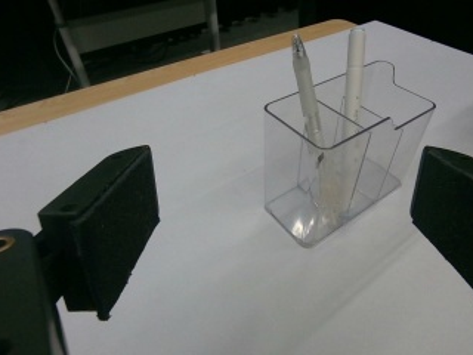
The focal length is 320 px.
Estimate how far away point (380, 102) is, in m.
0.288
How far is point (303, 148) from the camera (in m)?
0.199
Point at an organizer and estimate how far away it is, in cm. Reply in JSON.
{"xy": [327, 179], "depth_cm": 20.7}
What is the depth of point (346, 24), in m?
0.677
